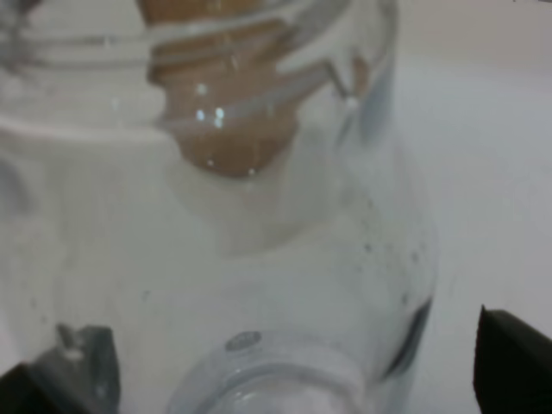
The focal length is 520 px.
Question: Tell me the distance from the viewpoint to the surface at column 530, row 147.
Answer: ~0.247 meters

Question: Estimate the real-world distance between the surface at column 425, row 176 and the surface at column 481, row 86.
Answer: ~0.077 meters

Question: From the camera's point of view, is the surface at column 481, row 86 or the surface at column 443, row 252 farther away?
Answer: The surface at column 481, row 86

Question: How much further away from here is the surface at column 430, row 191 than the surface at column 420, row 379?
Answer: ~0.062 meters

